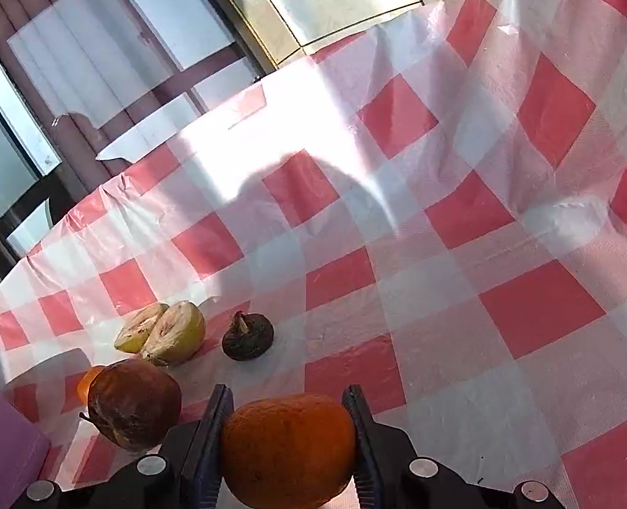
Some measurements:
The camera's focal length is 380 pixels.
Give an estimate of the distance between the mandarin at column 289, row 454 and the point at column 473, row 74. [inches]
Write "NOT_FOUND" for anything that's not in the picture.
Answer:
10.9 inches
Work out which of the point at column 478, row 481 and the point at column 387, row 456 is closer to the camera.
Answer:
the point at column 387, row 456
